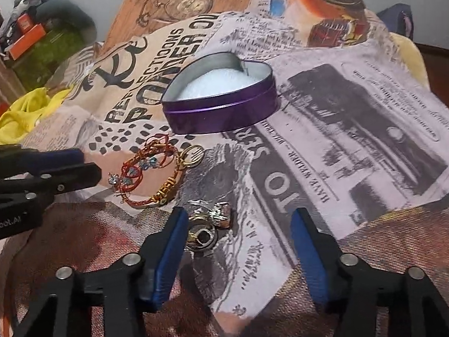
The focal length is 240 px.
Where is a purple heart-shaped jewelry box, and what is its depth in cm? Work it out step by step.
Pixel: (243, 107)
Opposite edges: (161, 102), (275, 82)
Span in the image = sqrt((275 - 161)**2 + (102 - 82)**2) = 116 px
True span ~ 9.7 cm
Depth = focal length * true span / span in the image = 240 * 9.7 / 116 = 20.1 cm
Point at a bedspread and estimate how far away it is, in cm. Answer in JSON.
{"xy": [387, 172], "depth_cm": 13.4}
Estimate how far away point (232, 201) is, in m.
0.153
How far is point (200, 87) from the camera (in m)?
0.225
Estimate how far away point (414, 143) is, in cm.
14.7
